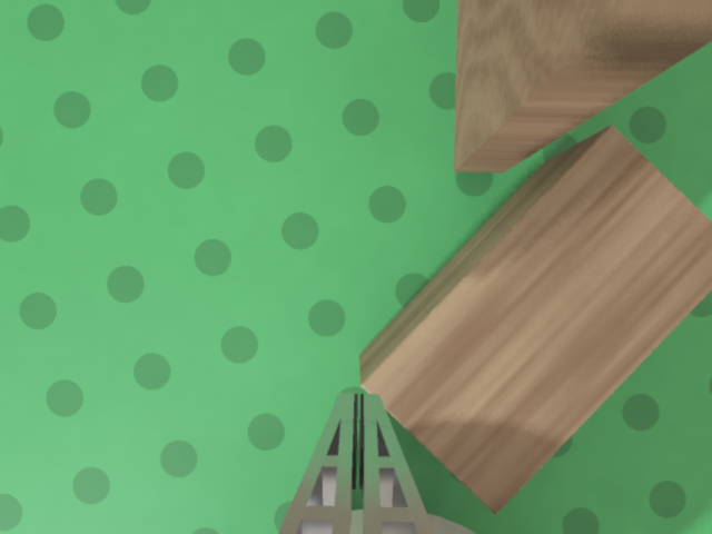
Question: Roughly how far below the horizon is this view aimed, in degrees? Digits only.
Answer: 90

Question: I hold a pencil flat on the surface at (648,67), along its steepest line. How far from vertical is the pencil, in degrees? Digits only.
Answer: 0

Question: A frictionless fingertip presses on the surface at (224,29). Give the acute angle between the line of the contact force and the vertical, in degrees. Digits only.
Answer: 0

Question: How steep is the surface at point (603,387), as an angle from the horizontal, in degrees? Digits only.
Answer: 0

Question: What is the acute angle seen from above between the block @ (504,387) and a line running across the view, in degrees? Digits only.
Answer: 46

